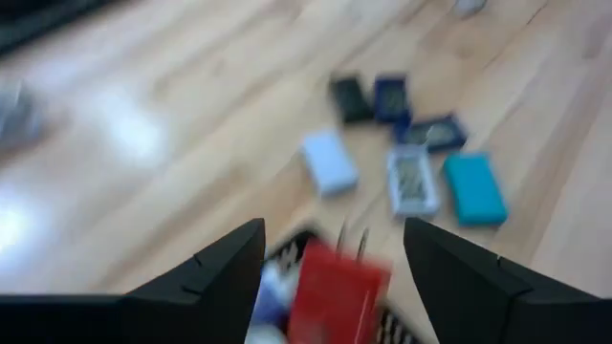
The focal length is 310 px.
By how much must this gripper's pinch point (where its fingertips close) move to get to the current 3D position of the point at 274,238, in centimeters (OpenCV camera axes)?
(-3.8, 3.4, 15.0)

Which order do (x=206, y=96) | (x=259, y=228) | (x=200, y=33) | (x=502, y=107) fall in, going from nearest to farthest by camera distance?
1. (x=259, y=228)
2. (x=502, y=107)
3. (x=206, y=96)
4. (x=200, y=33)

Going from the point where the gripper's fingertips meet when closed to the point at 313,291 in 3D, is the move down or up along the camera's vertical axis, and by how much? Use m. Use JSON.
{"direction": "down", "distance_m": 0.044}

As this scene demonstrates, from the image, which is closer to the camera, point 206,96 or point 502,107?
point 502,107

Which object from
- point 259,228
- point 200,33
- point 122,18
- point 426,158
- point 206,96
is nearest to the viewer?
point 259,228

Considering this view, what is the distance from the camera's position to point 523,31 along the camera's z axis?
38.5 centimetres

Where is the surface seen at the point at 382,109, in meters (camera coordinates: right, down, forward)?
(0.075, -0.067, 0.314)

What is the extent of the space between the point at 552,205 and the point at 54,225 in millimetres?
438

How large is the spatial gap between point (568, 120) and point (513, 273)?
0.328m

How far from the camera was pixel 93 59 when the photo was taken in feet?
1.356

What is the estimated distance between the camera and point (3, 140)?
0.334 metres

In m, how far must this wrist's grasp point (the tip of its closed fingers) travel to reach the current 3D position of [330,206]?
0.163

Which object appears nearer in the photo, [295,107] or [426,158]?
[426,158]

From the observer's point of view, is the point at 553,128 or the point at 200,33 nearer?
the point at 553,128

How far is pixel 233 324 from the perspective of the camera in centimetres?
7.5

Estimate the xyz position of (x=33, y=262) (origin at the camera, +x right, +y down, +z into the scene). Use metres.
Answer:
(-0.235, 0.075, 0.262)

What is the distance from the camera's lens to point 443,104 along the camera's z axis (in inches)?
12.87

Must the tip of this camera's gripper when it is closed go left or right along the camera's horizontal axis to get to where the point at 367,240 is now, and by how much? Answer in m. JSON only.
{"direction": "right", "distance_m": 0.038}

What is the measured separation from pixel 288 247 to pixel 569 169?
0.861 ft

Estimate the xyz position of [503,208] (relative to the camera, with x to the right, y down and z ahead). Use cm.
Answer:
(15.4, 2.7, 24.4)

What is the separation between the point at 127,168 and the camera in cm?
31.0

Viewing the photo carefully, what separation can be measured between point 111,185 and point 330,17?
34.5 centimetres

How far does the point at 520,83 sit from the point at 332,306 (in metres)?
0.328

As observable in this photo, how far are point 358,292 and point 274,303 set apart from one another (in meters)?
0.049

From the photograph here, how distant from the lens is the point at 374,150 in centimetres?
30.2

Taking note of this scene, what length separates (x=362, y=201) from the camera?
273 mm

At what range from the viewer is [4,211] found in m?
0.291
